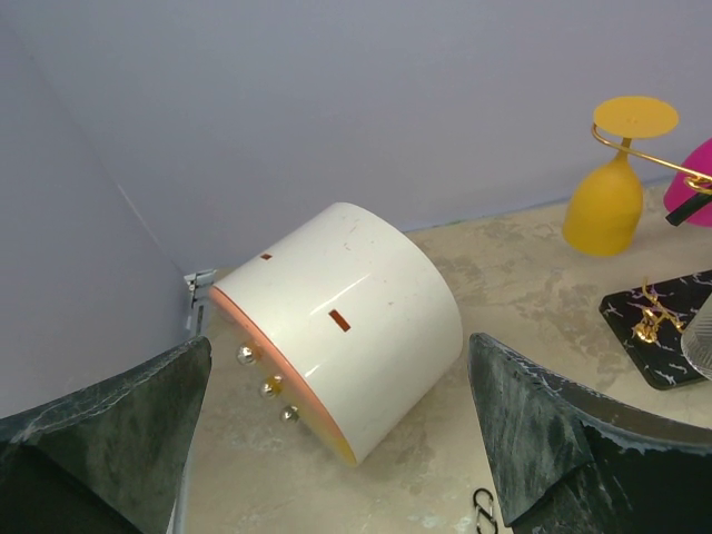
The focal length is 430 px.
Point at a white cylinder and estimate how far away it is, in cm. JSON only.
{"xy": [347, 312], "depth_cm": 38.1}
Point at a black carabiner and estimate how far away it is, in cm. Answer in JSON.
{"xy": [481, 511], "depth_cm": 47.5}
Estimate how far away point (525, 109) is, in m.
0.643
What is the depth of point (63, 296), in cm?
46.4
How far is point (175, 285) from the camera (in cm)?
74.6
